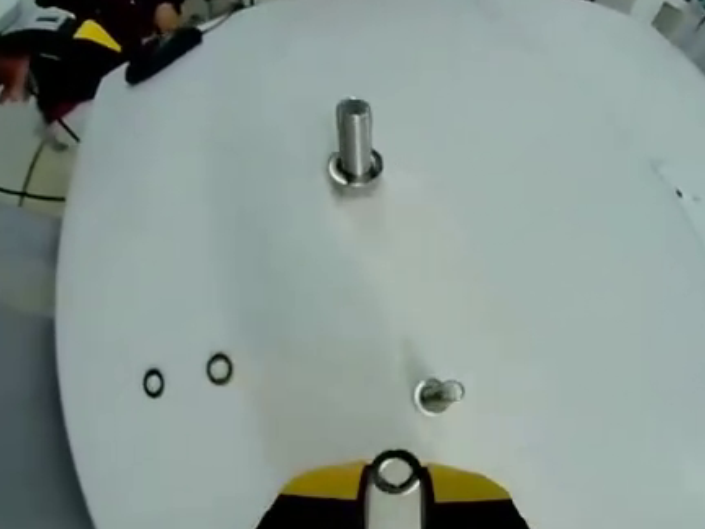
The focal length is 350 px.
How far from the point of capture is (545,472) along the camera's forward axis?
149 millimetres

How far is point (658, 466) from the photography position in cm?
13.7

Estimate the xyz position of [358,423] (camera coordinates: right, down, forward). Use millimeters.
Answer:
(2, 84, 170)

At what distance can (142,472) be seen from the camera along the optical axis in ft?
0.525

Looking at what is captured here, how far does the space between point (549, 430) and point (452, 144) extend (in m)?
0.210

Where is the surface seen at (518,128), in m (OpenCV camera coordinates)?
(0.136, -0.121, 0.256)

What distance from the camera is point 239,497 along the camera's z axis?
0.154 m

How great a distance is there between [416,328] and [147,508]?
208 millimetres

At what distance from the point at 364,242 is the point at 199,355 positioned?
122 mm

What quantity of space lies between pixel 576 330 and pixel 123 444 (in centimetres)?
30.5

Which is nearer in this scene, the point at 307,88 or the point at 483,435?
the point at 483,435

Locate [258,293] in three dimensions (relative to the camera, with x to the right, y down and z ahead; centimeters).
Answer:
(-5.7, 1.6, 20.4)

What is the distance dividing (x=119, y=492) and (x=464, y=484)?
22.0 cm

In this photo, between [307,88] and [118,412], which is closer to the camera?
[118,412]

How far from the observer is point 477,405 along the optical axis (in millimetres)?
169

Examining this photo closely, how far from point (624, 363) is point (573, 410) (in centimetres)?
5.4

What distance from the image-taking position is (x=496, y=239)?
0.211 m

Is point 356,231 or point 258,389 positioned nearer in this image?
point 258,389

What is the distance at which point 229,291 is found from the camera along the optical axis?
20.6 cm

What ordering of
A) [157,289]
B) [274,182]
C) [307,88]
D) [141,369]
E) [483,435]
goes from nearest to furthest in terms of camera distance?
[483,435] → [141,369] → [157,289] → [274,182] → [307,88]

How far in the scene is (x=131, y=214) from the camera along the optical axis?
0.789ft

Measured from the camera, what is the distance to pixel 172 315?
7.94 inches

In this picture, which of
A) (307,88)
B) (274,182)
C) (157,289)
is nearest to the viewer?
(157,289)
